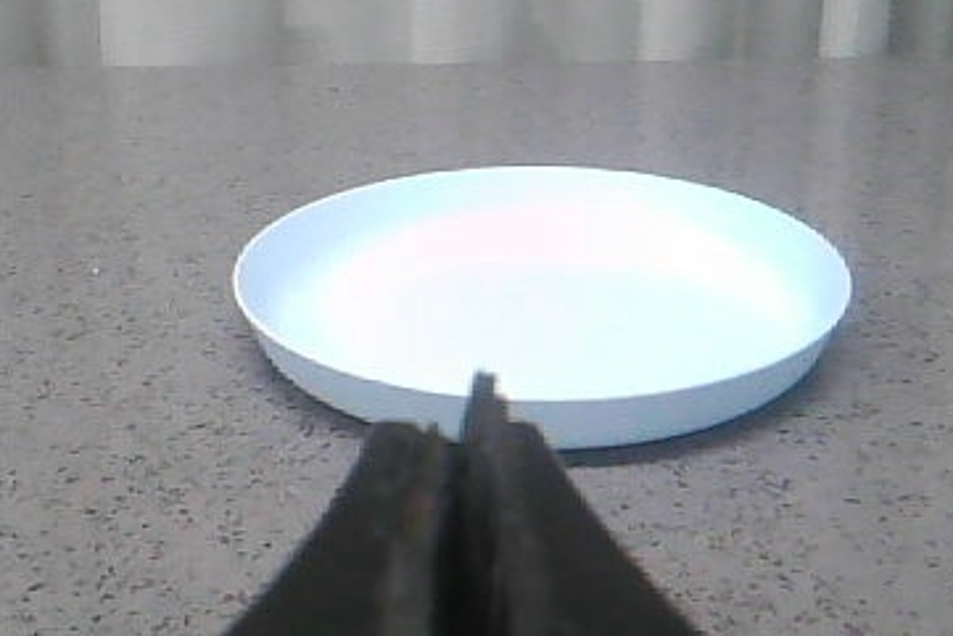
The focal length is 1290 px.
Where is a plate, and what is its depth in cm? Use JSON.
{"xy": [637, 304], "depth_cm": 41.2}
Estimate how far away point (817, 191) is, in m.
0.521
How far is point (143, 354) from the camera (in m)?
0.383
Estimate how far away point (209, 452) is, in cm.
32.7
